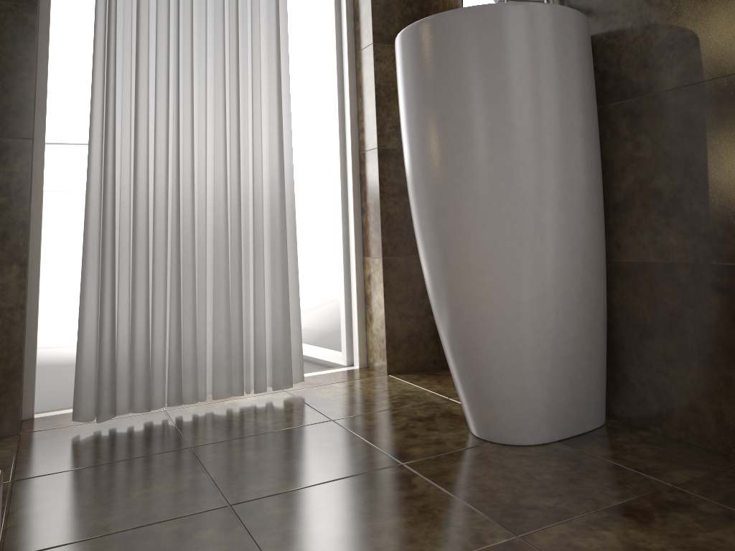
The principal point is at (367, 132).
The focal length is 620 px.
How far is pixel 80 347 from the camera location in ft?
4.95

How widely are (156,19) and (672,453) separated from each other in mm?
1593

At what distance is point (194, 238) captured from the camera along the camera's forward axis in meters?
1.68

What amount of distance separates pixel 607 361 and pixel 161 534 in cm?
99

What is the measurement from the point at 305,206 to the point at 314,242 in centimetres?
14

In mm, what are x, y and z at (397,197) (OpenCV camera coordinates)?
(98, 214, 2046)

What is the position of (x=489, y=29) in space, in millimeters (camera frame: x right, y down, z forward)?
(250, -213, 1273)

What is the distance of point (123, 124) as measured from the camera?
5.43 feet

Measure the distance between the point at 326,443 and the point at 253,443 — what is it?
0.54 feet

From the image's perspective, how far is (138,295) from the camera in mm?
1582

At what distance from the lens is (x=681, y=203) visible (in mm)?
1272

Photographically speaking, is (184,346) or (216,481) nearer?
(216,481)

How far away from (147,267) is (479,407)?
2.92ft

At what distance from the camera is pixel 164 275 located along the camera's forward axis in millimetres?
1627

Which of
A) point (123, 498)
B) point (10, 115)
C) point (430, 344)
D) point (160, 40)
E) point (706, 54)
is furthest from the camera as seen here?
point (430, 344)

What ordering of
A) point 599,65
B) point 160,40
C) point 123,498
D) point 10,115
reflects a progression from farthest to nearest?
point 160,40
point 10,115
point 599,65
point 123,498

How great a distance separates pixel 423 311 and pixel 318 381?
400 millimetres

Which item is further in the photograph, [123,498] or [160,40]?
[160,40]

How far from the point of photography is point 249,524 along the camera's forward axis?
97 cm

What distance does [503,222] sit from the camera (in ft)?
4.05

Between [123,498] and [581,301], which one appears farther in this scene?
[581,301]

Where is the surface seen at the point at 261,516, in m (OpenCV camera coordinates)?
(-0.17, 0.62, 1.00)

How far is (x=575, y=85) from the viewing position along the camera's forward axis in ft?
4.25
